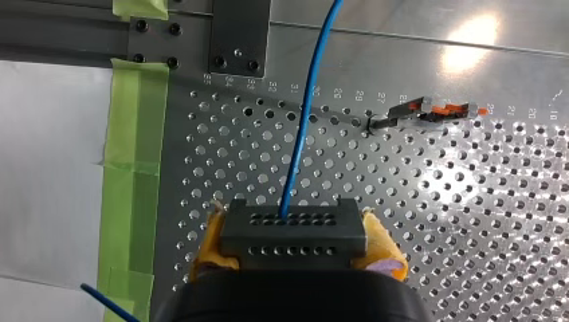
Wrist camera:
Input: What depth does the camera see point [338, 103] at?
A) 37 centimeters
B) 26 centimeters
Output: A) 37 centimeters
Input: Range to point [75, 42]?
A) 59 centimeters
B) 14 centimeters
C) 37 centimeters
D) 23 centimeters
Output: C) 37 centimeters
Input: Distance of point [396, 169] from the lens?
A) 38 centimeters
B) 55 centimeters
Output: A) 38 centimeters
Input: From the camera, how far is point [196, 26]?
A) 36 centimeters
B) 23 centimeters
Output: A) 36 centimeters
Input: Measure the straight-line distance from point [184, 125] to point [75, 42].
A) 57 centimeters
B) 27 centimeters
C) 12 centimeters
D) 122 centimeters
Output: C) 12 centimeters
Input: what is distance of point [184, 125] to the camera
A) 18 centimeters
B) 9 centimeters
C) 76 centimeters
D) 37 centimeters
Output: D) 37 centimeters
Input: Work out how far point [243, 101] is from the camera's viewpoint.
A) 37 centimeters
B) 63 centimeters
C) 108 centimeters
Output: A) 37 centimeters
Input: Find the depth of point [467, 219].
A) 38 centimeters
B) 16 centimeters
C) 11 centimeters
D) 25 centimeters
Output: A) 38 centimeters
